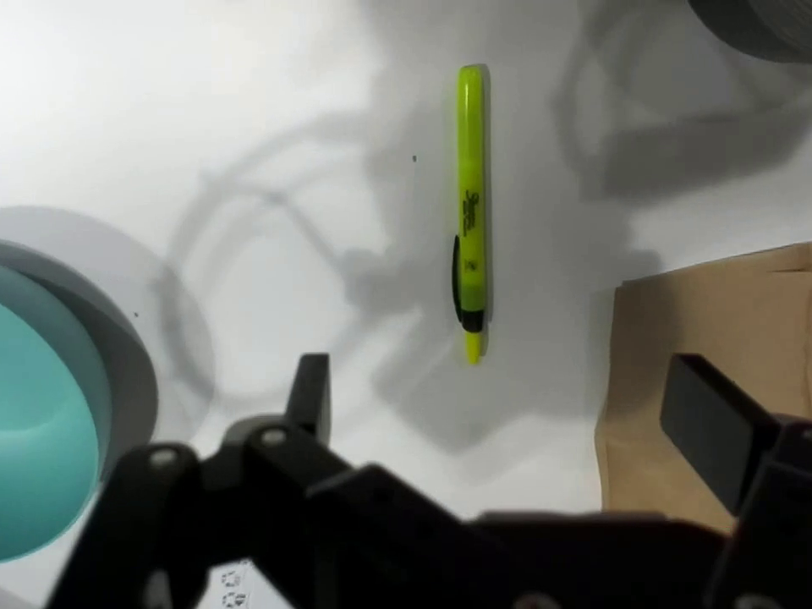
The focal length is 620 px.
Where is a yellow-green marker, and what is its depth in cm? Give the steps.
Pixel: (469, 246)
Endpoints: (466, 66), (470, 363)
Apparent size = sqrt((470 - 466)^2 + (363 - 66)^2) = 297 px
True size ≈ 15.7 cm
Distance from the camera = focal length * true size / apparent size = 620 * 15.7 / 297 = 32.8 cm
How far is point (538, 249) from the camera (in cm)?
33.3
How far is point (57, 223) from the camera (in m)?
0.321
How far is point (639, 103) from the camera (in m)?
0.304
